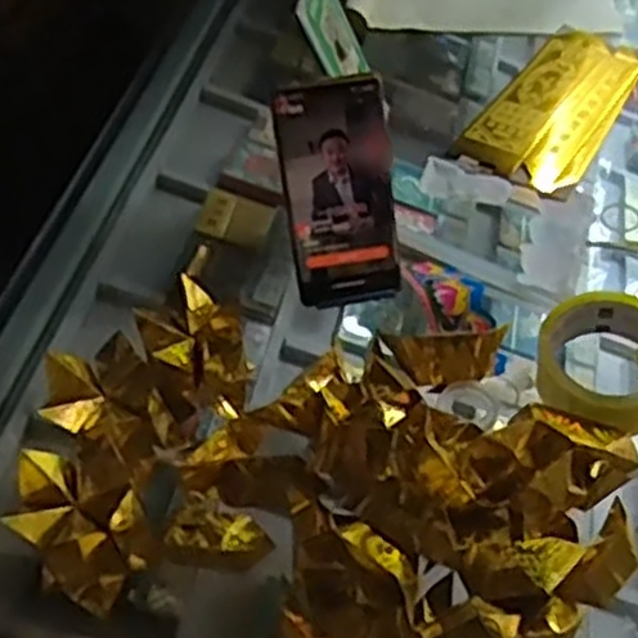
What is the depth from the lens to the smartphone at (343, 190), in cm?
64.3
